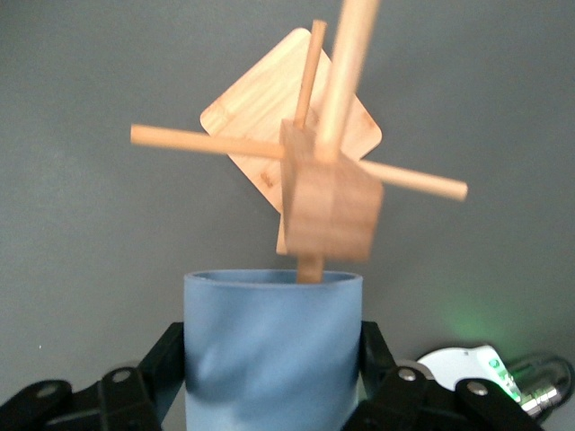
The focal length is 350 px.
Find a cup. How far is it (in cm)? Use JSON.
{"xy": [272, 341], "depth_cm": 12.4}
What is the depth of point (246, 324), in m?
0.123
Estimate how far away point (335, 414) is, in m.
0.137
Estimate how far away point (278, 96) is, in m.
0.397
